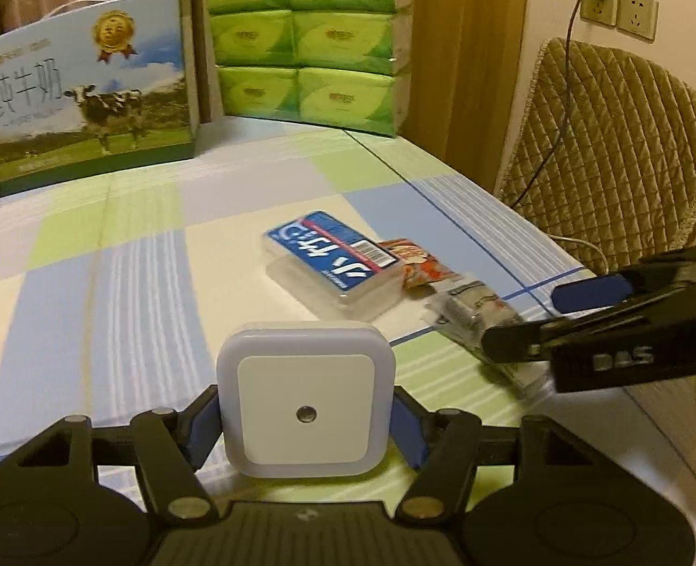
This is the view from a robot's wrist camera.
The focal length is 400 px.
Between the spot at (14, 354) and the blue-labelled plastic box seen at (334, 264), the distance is 9 in.
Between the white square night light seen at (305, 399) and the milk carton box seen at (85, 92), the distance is 16 in.
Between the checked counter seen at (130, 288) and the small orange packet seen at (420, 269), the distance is 8 in.
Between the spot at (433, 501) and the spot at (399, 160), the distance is 17 in.
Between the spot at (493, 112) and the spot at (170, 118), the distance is 28 in.
